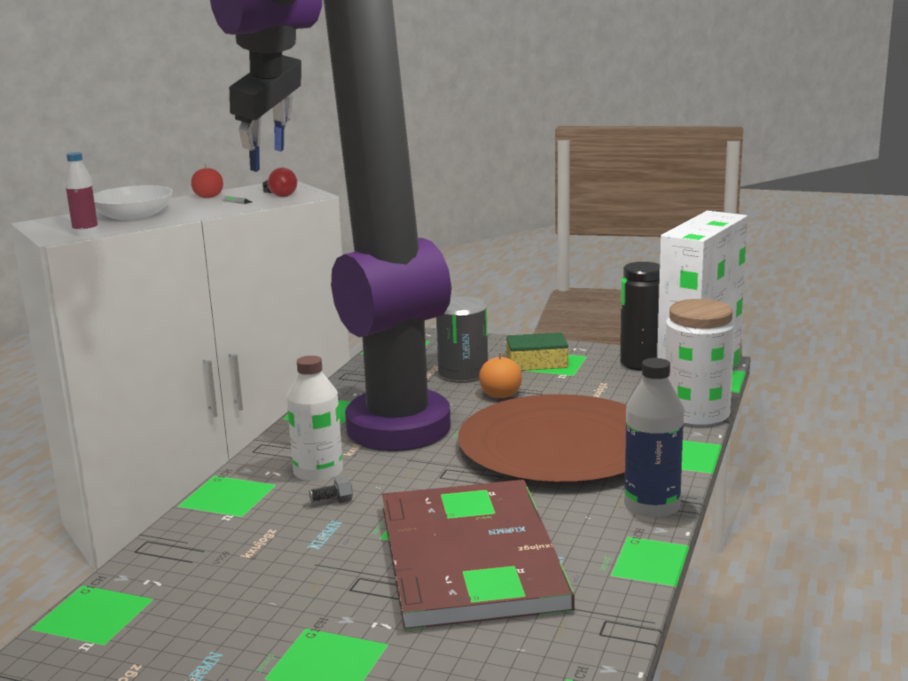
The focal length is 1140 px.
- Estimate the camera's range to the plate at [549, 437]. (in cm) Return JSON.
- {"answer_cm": 146}
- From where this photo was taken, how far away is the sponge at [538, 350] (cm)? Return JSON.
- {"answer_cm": 168}
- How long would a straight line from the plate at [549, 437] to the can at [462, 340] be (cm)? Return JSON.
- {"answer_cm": 24}
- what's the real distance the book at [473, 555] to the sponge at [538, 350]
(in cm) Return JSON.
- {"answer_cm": 56}
